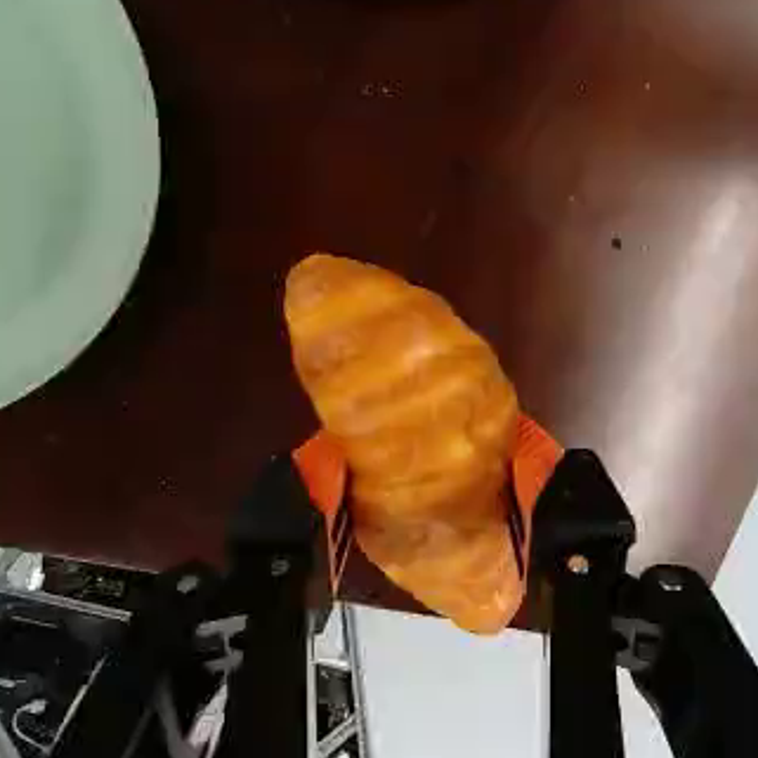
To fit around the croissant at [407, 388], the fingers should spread 5 cm.
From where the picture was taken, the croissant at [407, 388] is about 15 cm away.
